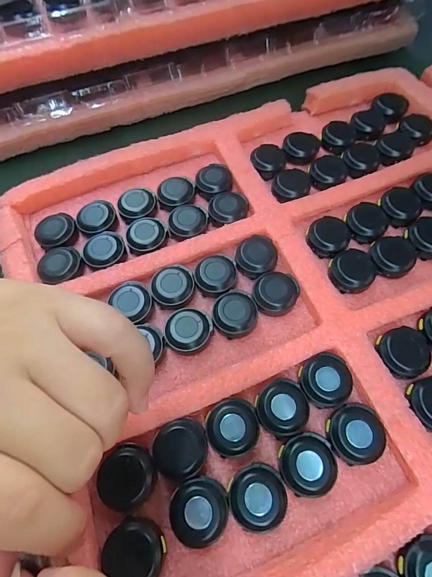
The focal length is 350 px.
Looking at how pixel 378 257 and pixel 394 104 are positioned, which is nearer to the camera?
pixel 378 257

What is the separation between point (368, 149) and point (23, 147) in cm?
30.2

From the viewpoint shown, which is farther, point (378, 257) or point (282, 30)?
point (282, 30)

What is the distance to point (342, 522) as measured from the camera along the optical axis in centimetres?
17.7

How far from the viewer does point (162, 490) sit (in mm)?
188

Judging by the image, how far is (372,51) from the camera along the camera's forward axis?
360 millimetres

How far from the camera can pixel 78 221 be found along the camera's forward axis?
26.2cm

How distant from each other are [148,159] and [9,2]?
0.532 ft

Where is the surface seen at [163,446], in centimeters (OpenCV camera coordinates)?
(-2.9, 8.6, 18.9)

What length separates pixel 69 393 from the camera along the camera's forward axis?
11.4 cm

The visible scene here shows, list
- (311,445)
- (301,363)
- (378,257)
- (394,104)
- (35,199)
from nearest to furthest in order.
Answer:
(311,445) < (301,363) < (378,257) < (35,199) < (394,104)

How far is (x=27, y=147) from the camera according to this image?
0.319 m

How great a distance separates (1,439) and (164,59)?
0.330 metres

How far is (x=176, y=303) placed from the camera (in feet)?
0.755

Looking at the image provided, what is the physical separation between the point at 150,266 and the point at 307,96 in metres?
0.214

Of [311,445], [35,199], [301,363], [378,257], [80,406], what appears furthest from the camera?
[35,199]

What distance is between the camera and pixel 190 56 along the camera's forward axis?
31.6 cm

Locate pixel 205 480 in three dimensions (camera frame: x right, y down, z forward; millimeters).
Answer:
(-6, 101, 182)

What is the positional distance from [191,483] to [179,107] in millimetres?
322

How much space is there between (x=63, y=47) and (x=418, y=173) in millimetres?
299

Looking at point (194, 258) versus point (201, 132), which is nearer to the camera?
point (194, 258)

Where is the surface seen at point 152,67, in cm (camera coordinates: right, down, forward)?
(-5.9, -20.3, 31.9)

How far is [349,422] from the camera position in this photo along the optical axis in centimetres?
18.9
